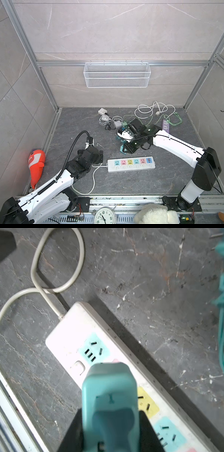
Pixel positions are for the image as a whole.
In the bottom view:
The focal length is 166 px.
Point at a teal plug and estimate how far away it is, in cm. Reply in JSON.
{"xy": [108, 394], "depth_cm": 7.2}
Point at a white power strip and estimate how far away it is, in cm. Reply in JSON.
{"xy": [65, 330], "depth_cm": 22.3}
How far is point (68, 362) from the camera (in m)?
0.22
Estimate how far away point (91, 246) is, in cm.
24.1
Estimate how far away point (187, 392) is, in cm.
21.3
